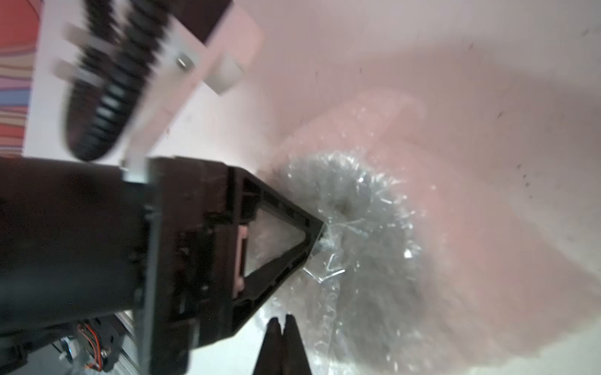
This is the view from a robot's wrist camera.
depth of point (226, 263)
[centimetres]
About 10.2 cm.
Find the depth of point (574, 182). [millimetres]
About 157 mm.
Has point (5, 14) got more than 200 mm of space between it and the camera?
Yes.
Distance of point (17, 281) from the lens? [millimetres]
About 73 mm.
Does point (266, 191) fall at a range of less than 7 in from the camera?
Yes.
